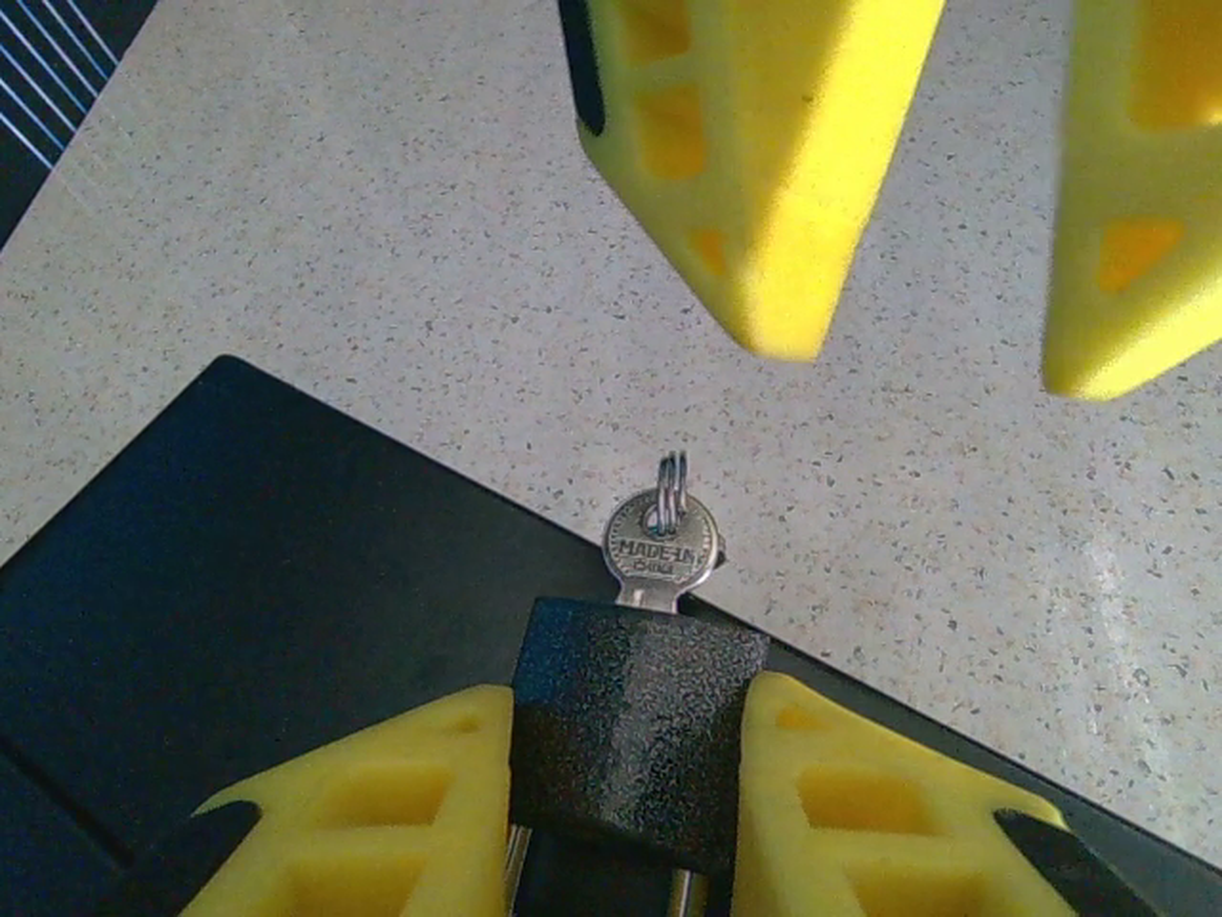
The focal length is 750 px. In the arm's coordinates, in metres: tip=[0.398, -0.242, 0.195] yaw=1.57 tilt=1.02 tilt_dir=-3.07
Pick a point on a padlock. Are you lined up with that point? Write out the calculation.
Padlock: pixel (640, 747)
Spot straight below the gripper: (621, 730)
Error right in the image ≈ 0.003 m
Error up in the image ≈ -0.003 m
Image right, in the arm's axes = (cos(yaw), sin(yaw)) = (cos(1.57), sin(1.57)) = (0.001, 1.000)
Image up, in the arm's axes = (-sin(yaw), cos(yaw)) = (-1.000, 0.001)
Move = error right · image right + error up · image up = 0.003 · (0.001, 1.000) + (-0.003) · (-1.000, 0.001) = (0.003, 0.003) m
Goal = tip + move = (0.398, -0.242) + (0.003, 0.003) = (0.401, -0.239) m
Distance to move = √(0.003² + 0.003²) = 0.004 m
Lined up (within 0.02 m)? 0.004 < 0.02, so yes
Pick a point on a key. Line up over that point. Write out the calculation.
Key: pixel (663, 541)
Spot straight below the gripper: (621, 730)
Error right in the image ≈ 0.006 m
Error up in the image ≈ 0.026 m
Image right, in the arm's axes = (cos(yaw), sin(yaw)) = (cos(1.57), sin(1.57)) = (0.001, 1.000)
Image up, in the arm's axes = (-sin(yaw), cos(yaw)) = (-1.000, 0.001)
Move = error right · image right + error up · image up = 0.006 · (0.001, 1.000) + 0.026 · (-1.000, 0.001) = (-0.026, 0.006) m
Goal = tip + move = (0.398, -0.242) + (-0.026, 0.006) = (0.372, -0.236) m
Distance to move = √((-0.026)² + 0.006²) = 0.027 m
Already lined up (within 0.02 m)? 0.027 ≥ 0.02, so no
